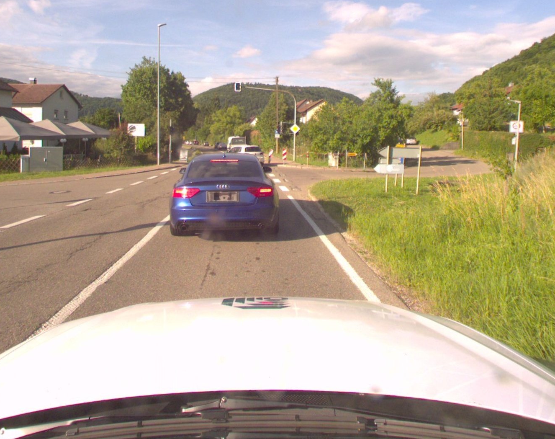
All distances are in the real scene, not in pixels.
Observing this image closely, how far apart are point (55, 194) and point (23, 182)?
24.9 feet

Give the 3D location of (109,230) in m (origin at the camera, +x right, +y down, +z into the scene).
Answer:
(-3.09, 0.19, 7.39)

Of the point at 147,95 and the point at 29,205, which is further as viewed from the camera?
the point at 147,95

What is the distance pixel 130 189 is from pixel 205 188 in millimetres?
10047

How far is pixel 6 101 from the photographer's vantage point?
37.6 meters

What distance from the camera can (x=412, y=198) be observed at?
12561mm

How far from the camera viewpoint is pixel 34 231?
24.6ft

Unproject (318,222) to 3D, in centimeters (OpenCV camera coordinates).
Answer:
(78, 2, 814)

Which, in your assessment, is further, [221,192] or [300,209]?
[300,209]

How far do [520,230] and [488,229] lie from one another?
2.17 feet

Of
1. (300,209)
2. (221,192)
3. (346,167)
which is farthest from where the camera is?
(346,167)

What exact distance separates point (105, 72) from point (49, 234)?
42024 mm

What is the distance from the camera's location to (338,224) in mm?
8121

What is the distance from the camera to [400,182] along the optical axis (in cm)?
1722

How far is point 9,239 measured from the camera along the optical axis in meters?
6.86

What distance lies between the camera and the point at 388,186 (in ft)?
47.7

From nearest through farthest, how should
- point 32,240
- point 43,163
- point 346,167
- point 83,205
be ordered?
point 32,240, point 83,205, point 43,163, point 346,167

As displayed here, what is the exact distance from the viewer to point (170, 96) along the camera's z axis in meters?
67.6

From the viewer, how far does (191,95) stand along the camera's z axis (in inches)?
2794

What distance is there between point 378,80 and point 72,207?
2469 centimetres

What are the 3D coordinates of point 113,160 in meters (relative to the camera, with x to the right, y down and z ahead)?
(-11.74, -4.10, 27.91)

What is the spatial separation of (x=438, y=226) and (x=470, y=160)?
115 feet

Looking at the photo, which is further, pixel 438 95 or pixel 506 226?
pixel 438 95
